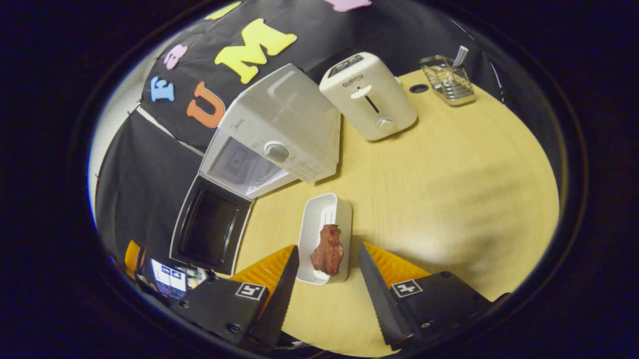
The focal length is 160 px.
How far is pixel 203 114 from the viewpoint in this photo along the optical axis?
0.698 metres

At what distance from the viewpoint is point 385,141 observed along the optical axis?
0.289m

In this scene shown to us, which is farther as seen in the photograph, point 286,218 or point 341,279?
point 286,218

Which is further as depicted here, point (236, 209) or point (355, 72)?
point (236, 209)

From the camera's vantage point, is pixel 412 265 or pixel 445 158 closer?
pixel 412 265

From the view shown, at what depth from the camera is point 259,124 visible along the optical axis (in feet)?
0.708

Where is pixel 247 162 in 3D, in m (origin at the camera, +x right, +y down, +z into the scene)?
(-0.276, -0.090, 0.545)

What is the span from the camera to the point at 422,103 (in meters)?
0.258

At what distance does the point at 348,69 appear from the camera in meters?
0.194

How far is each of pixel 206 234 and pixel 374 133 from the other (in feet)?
1.924

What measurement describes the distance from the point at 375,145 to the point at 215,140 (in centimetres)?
34.6

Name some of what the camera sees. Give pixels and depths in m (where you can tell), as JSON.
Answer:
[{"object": "white toaster", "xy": [369, 97], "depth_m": 0.210}, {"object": "wire utensil basket", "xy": [447, 80]}, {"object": "microwave", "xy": [279, 134], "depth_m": 0.234}, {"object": "light wooden table", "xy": [449, 189], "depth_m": 0.161}, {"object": "brown drumstick", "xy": [327, 257]}, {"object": "white dish", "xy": [322, 209], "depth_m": 0.282}]

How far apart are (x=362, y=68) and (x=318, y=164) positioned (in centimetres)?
20.4

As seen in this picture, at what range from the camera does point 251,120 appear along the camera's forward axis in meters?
0.208

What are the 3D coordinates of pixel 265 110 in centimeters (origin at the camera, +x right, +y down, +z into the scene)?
(-8.6, -12.6, 21.0)

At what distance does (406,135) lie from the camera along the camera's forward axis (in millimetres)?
257

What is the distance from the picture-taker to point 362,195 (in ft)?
0.868

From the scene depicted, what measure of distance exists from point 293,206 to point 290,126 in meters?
0.223
